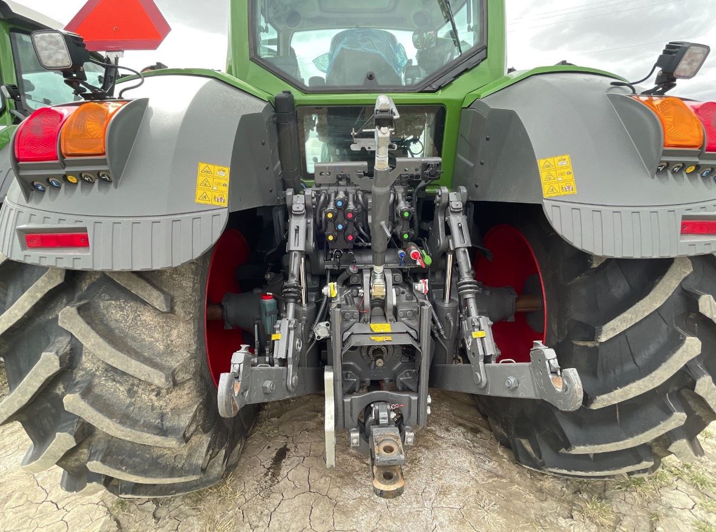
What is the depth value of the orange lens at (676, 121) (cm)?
about 122.5 centimeters

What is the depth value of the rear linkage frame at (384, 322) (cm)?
about 153.9 centimeters

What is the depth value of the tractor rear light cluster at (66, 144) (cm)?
about 118.0 centimeters

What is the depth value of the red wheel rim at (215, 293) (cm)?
about 212.7 centimeters

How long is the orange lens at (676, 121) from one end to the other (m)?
about 0.211 meters

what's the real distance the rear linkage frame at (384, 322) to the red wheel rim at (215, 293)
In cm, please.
about 91.1 centimeters

